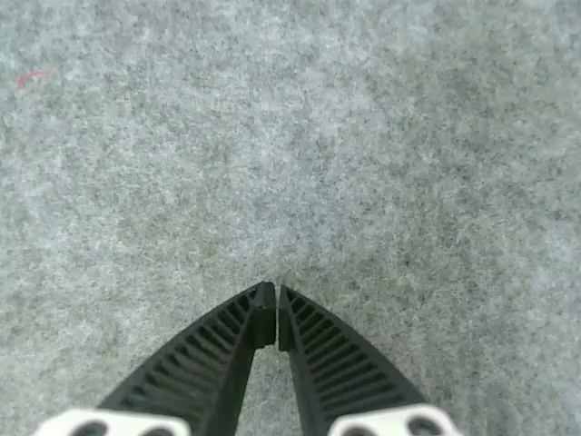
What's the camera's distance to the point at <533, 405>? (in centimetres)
From the lens, the point at <533, 405> is about 14.3 cm away.
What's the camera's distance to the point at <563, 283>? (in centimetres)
From the lens, the point at <563, 283> is about 14.8 cm away.
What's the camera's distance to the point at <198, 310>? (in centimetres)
From the lens, the point at <198, 310> is about 14.3 cm away.
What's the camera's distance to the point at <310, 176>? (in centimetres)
From the lens, the point at <310, 176> is about 14.9 cm away.
